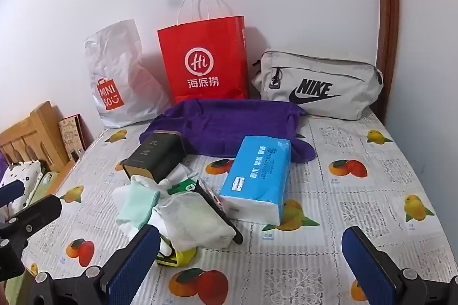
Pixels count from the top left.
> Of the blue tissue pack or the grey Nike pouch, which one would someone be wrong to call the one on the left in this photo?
The grey Nike pouch
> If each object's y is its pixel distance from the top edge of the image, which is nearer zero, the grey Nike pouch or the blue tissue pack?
The grey Nike pouch
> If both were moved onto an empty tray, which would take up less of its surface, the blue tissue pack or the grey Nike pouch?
The blue tissue pack
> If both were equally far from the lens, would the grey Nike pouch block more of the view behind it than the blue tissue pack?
Yes
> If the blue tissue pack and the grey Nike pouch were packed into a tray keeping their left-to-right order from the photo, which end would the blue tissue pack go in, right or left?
Left
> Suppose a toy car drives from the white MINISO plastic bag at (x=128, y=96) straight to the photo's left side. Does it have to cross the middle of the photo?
No
